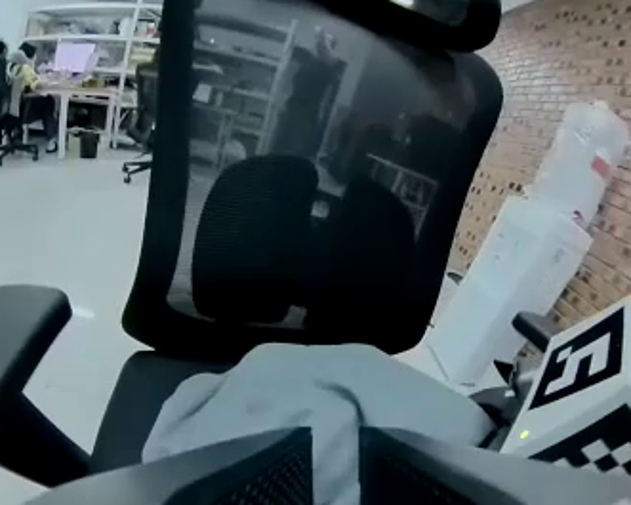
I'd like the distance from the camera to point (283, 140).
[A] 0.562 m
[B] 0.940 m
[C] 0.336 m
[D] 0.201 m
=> [C]
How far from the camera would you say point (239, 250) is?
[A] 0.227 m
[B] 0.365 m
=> [B]
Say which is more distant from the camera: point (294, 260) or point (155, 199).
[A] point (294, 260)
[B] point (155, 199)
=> [A]
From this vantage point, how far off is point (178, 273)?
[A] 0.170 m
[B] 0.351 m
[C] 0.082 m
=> [B]
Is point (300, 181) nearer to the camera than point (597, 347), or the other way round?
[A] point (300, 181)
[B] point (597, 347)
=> [B]
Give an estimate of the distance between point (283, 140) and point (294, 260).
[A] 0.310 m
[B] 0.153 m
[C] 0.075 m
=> [B]
